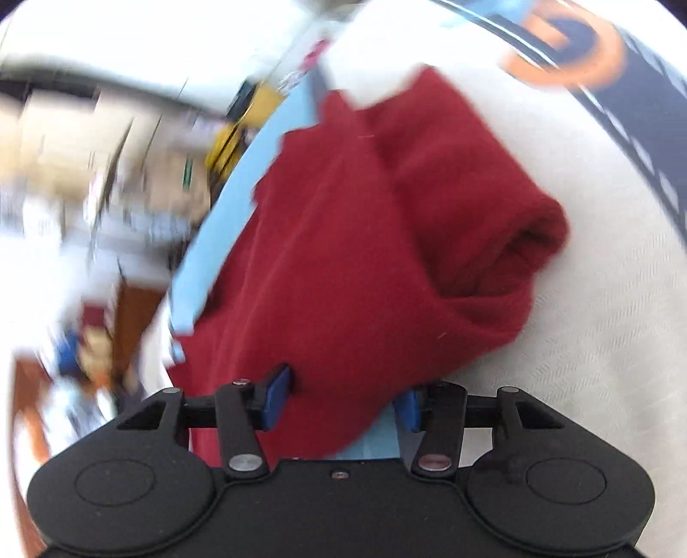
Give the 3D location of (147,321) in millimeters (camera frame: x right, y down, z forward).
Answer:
(-825, 89, 1213)

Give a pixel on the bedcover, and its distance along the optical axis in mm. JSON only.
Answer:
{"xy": [601, 301], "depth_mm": 88}

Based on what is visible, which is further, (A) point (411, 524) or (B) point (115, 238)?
(B) point (115, 238)

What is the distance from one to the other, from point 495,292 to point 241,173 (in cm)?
38.8

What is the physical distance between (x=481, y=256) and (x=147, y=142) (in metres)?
1.942

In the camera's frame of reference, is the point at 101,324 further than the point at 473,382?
Yes

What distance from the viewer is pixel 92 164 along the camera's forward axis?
136.4 cm

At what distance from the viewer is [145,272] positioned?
130.1 cm

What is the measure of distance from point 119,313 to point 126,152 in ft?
3.264

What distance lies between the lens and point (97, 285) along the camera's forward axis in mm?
1424

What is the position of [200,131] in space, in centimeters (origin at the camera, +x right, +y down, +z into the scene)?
(-76.1, -92.9, 148.1)

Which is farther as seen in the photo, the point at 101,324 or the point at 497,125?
the point at 101,324

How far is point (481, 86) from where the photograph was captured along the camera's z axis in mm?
132

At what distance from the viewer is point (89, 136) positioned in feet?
3.998

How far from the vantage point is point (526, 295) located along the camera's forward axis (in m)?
0.108

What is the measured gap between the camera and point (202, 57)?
3.631 ft

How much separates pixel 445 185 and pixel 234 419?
0.380ft

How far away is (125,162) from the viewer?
1.426 meters
